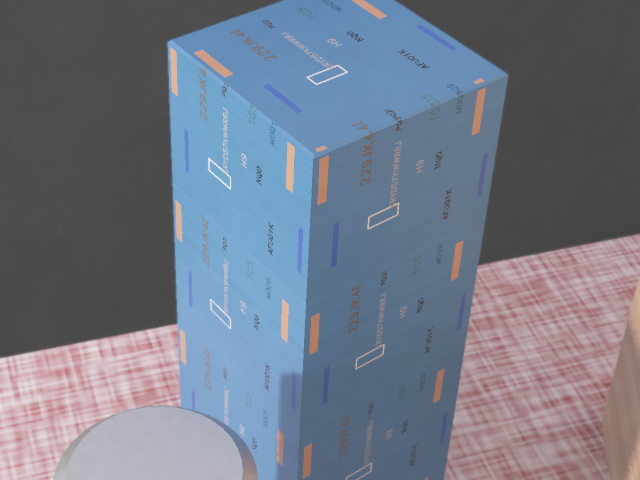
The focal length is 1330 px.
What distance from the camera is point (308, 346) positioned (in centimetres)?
38.9

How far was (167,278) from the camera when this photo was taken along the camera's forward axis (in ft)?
3.354

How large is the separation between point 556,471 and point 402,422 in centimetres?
10.0

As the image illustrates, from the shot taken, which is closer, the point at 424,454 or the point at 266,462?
the point at 266,462

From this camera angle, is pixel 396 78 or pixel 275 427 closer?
pixel 396 78

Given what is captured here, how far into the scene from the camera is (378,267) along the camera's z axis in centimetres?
39.0

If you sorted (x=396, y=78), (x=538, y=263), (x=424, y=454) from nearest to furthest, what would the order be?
1. (x=396, y=78)
2. (x=424, y=454)
3. (x=538, y=263)

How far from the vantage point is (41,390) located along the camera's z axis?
0.542 m

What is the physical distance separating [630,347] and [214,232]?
0.594ft

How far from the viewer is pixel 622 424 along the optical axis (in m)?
0.504

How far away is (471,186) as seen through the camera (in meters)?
0.398

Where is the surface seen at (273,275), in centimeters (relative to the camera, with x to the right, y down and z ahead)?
(-1.4, 1.0, 38.6)

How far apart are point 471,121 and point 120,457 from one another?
0.136 meters

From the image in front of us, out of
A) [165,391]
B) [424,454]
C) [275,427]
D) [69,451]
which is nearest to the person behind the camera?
[69,451]

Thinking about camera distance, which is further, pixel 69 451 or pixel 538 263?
pixel 538 263

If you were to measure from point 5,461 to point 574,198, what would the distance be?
698 mm

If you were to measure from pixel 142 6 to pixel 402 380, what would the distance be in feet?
1.625

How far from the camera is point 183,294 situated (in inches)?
17.46

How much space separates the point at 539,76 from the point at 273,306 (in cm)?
66.3

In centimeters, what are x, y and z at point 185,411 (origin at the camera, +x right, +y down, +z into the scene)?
(-3.6, 4.6, 35.7)

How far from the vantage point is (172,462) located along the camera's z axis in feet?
1.125

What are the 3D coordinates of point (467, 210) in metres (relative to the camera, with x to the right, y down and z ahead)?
(0.045, -0.009, 0.404)

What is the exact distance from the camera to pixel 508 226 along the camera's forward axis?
1109mm
